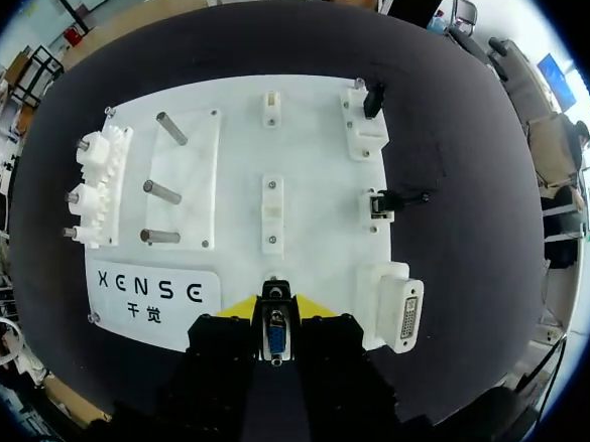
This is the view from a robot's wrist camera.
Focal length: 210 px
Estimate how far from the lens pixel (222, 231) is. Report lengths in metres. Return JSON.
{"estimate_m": 0.155}
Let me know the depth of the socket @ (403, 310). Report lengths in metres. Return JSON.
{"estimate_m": 0.101}
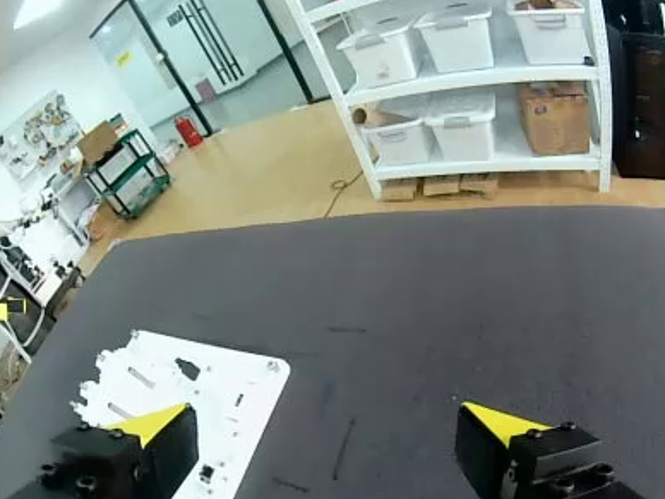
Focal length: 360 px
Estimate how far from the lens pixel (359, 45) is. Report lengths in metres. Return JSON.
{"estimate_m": 1.214}
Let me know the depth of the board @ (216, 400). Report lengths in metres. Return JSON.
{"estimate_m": 0.346}
